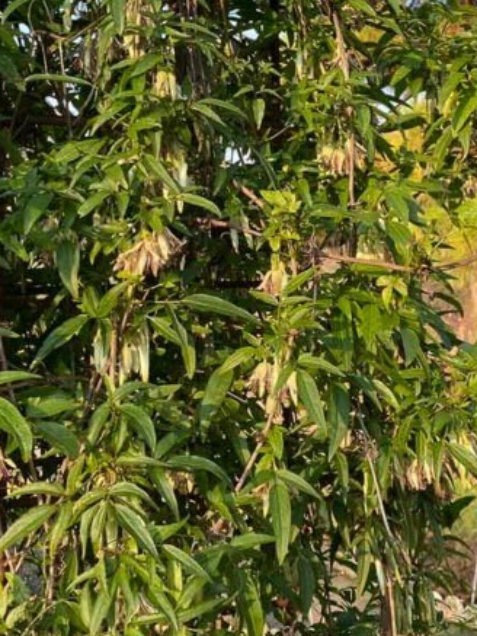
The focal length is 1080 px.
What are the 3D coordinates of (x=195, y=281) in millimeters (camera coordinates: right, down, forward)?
(-55, -47, 1400)

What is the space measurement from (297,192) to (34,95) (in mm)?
348

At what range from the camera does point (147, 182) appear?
45.0 inches

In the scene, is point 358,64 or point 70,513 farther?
point 358,64

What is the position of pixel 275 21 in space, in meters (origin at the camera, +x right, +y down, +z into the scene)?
(0.05, -0.39, 1.42)

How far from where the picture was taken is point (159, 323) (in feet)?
3.81

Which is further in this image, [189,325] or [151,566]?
[189,325]

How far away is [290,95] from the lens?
1.39 meters

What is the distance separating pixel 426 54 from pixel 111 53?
413 millimetres

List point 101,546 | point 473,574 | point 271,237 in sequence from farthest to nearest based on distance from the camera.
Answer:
point 473,574
point 271,237
point 101,546

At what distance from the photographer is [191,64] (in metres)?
1.29

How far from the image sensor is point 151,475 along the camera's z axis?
1079mm

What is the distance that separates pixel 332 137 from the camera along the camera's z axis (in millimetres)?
1349

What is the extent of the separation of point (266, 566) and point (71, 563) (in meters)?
0.28

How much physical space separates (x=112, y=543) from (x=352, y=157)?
57 cm

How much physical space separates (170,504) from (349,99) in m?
0.55

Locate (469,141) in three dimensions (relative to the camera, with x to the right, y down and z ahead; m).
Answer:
(0.28, -0.21, 1.29)

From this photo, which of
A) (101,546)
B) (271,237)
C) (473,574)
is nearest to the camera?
(101,546)

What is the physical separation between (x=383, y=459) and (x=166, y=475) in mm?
267

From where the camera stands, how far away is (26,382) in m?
1.22

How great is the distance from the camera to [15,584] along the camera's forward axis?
110 centimetres

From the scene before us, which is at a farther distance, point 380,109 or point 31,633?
point 380,109

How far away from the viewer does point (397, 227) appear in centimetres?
123
